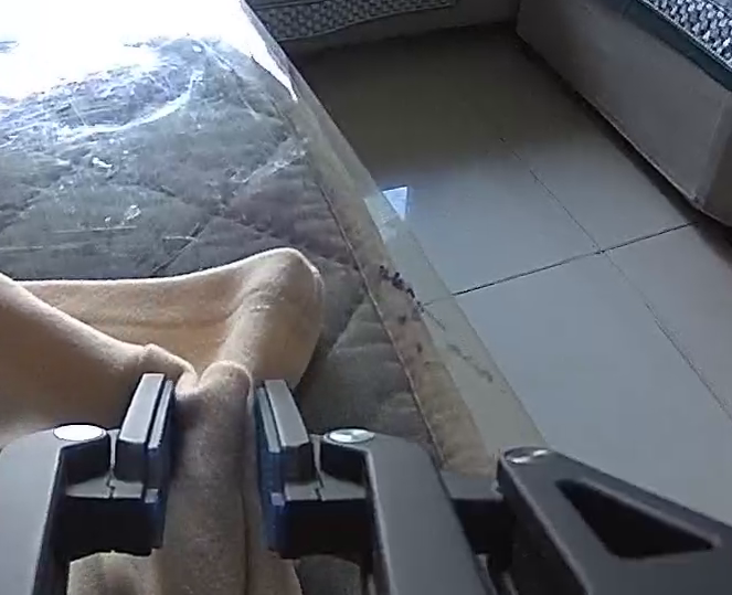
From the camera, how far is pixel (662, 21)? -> The distance from the camera to pixel (662, 21) is 120.9 cm.
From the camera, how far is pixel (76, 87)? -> The distance from the camera to pixel (76, 87) is 27.5 cm.
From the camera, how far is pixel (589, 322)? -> The distance from the camera to pixel (589, 322) is 113.5 cm.
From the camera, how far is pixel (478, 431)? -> The distance from the camera to pixel (478, 431) is 18.3 cm.
